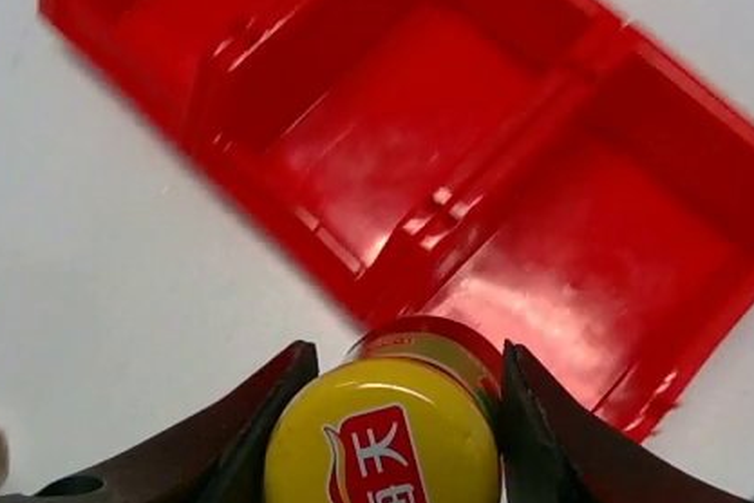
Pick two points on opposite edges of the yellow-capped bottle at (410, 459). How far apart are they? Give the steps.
Physical size ≈ 3.2 cm
Edges: (266, 459), (498, 459)
Size in the image = 498 - 266 = 232 px
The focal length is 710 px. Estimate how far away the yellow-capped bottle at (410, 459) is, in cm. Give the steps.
Distance from the camera = focal length · physical size / size in the image = 710 · 3.2 / 232 = 9.8 cm
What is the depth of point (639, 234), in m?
0.37
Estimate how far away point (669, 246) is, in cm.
37.0
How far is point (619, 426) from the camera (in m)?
0.29
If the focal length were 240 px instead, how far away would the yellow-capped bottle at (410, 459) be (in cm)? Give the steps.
Distance from the camera = focal length · physical size / size in the image = 240 · 3.2 / 232 = 3.3 cm
